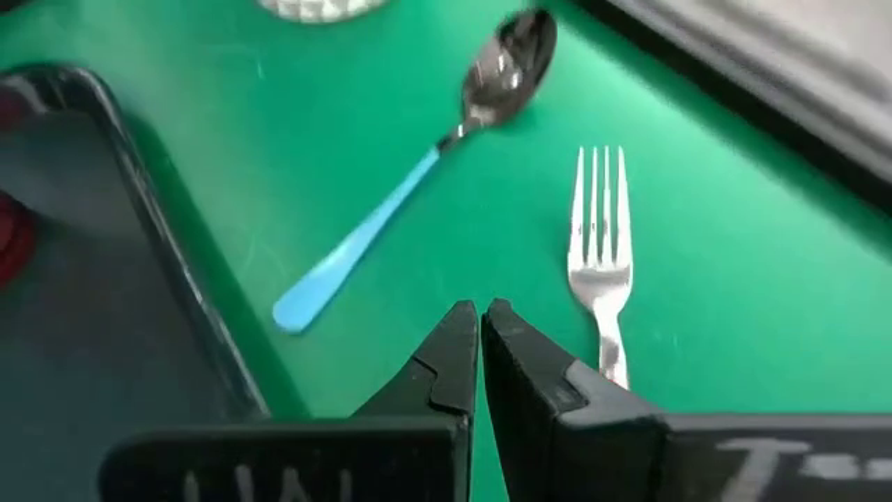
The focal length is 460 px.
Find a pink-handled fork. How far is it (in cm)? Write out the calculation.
Pixel: (600, 265)
Edge pixels: (567, 267), (632, 267)
Apparent size = 632 - 567 = 65 px
Physical size ≈ 3.1 cm
Distance from the camera = focal length · physical size / apparent size = 460 · 3.1 / 65 = 21.9 cm
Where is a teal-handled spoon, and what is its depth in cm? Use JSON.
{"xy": [404, 195], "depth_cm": 25.5}
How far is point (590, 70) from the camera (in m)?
0.282
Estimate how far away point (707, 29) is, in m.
0.295
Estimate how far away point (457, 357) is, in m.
0.075
